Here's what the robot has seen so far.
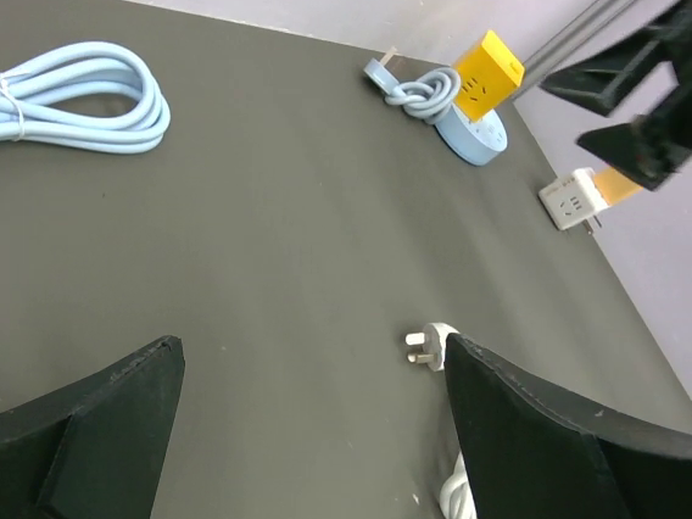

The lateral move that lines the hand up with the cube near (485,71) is 17.7 centimeters right.
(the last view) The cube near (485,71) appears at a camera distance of 48.5 centimeters.
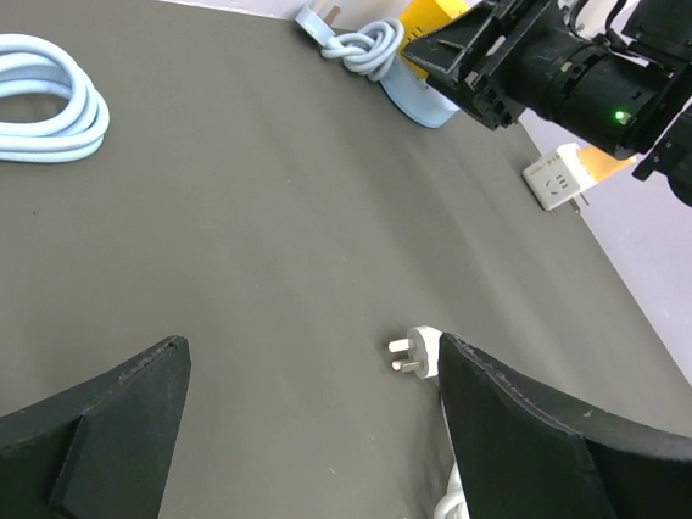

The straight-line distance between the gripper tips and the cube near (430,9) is 42.1 centimeters.
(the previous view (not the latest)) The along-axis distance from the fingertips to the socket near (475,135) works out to 37.5 centimeters.
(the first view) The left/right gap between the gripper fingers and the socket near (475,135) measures 17.7 centimeters right.
